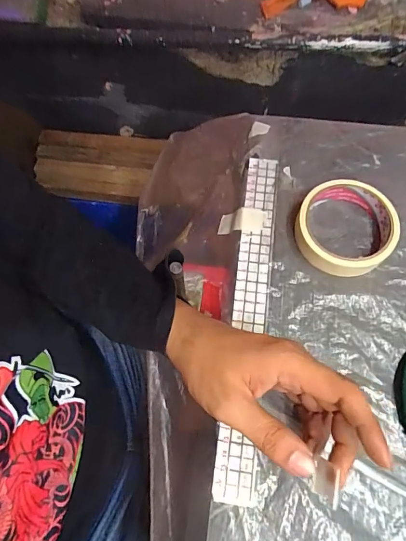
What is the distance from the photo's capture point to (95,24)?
2.311ft

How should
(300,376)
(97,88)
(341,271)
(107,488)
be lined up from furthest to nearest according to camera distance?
(97,88) > (107,488) > (341,271) > (300,376)

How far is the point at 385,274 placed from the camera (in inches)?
13.86

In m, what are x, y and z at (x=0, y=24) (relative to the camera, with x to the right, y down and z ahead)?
(-0.407, -0.493, 0.754)

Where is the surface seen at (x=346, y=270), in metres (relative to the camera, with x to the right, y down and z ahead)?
(0.134, 0.000, 0.351)

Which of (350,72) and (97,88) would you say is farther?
(97,88)

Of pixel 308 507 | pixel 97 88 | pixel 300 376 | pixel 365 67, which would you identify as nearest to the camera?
pixel 300 376

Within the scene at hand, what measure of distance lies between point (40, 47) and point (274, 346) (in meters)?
0.821

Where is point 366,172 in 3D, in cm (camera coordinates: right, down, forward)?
(17.3, -10.3, 39.7)

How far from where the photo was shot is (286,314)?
1.121ft

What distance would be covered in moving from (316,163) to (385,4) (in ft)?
1.584

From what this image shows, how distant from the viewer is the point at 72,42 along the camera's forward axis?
74.5cm

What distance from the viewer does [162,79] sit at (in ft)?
2.556

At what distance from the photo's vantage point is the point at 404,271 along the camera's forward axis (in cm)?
35.2

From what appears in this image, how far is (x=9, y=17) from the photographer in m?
0.735

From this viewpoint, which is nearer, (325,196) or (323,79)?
(325,196)

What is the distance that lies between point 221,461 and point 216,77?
71.5 cm

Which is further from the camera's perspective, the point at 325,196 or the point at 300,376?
the point at 325,196

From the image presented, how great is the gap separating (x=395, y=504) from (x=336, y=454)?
0.303 feet

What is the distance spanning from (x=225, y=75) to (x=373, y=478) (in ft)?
2.398

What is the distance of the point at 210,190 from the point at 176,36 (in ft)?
1.324

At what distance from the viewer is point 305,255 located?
357 mm

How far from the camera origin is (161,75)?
77.2 centimetres
